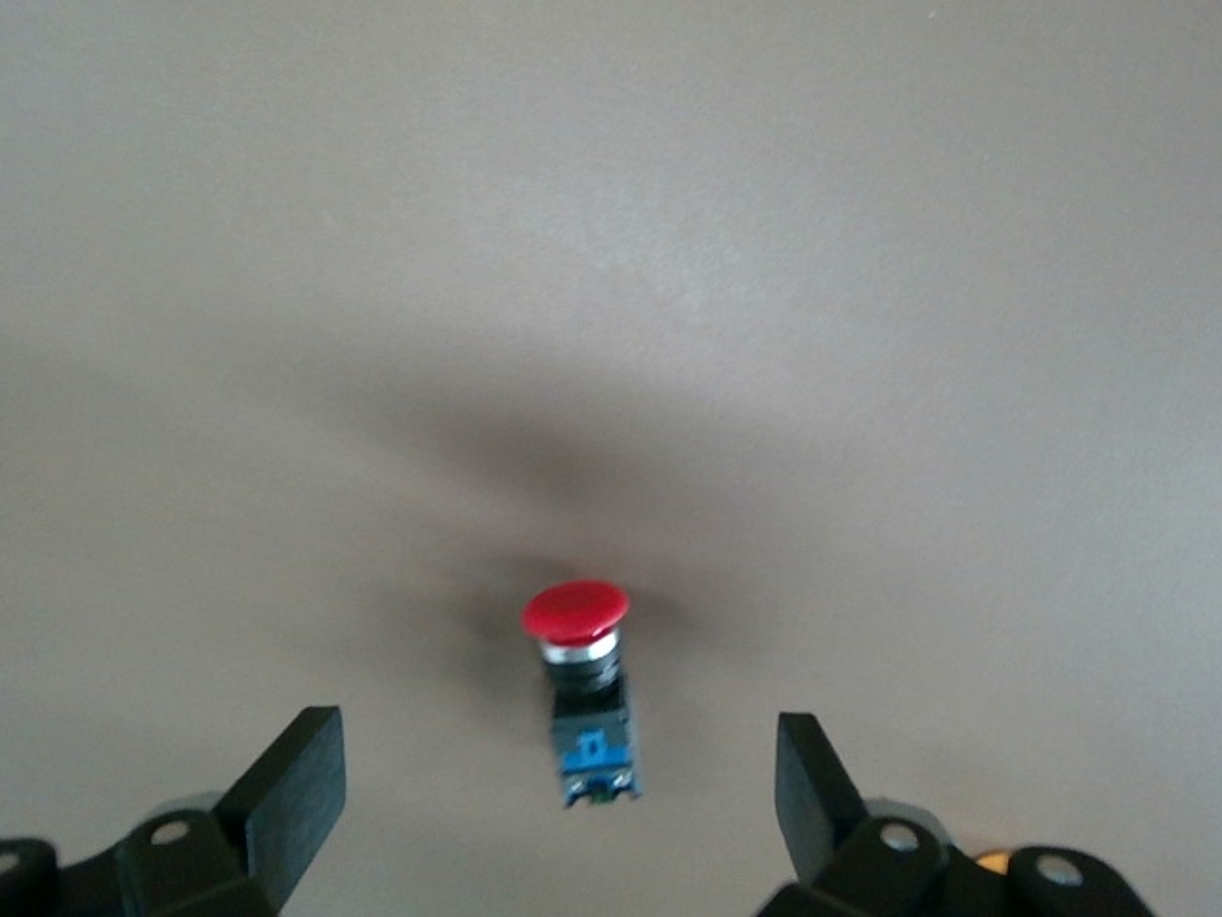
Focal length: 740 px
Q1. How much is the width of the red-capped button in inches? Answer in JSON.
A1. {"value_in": 1.4}

